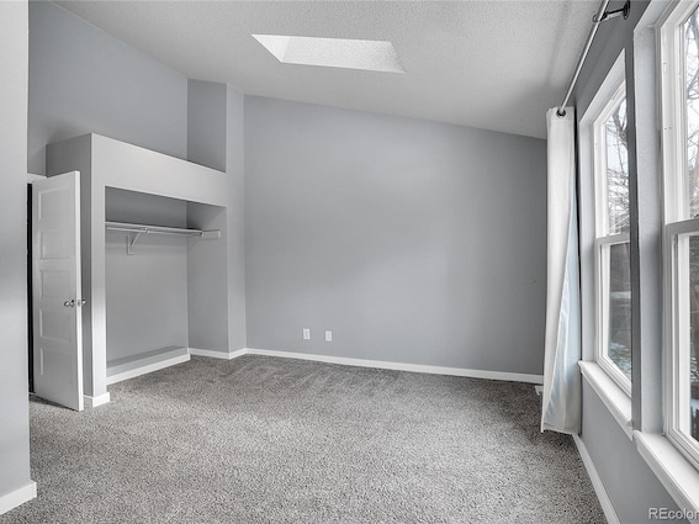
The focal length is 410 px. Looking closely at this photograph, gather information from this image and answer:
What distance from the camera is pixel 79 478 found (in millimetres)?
2168

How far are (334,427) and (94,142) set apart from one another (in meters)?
2.88

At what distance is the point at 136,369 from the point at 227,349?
3.21 feet

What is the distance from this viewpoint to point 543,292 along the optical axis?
395cm

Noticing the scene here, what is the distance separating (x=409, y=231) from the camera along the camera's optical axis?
4308 millimetres

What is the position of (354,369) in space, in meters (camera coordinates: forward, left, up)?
(4.38, -0.05, -1.14)

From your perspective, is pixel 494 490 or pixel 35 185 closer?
pixel 494 490

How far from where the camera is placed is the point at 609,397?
1.91m

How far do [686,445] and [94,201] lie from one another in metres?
3.78

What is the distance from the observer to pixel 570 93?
250 centimetres

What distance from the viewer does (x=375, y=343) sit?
14.7ft

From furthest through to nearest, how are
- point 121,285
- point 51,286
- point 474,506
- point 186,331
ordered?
point 186,331
point 121,285
point 51,286
point 474,506

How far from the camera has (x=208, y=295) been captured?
4776mm

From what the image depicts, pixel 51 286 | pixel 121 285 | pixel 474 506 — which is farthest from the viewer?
pixel 121 285

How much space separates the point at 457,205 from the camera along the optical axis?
4162mm

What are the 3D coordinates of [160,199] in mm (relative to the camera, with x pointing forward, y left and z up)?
(4566, 2130, 709)

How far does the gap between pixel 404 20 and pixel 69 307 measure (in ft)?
9.96

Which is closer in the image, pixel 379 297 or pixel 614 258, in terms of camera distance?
pixel 614 258

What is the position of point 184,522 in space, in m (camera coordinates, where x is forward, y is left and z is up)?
(1.84, 0.75, -1.18)

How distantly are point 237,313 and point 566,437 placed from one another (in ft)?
11.5

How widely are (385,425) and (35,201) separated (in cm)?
327

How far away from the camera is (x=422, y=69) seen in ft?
9.56

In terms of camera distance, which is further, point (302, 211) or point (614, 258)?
point (302, 211)
